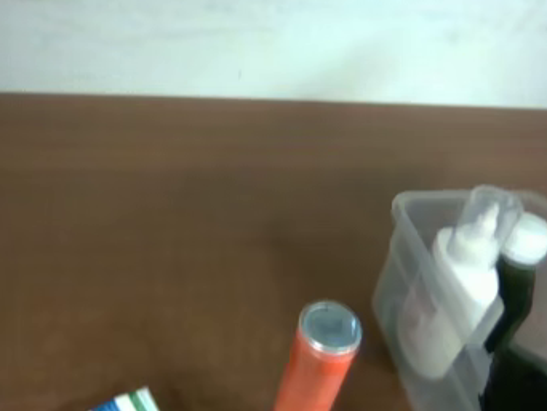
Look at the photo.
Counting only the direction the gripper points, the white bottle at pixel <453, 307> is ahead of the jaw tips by 7 inches.
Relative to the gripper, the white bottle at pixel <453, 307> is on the right.
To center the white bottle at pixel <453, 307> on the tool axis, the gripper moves 5 inches right and 5 inches down.
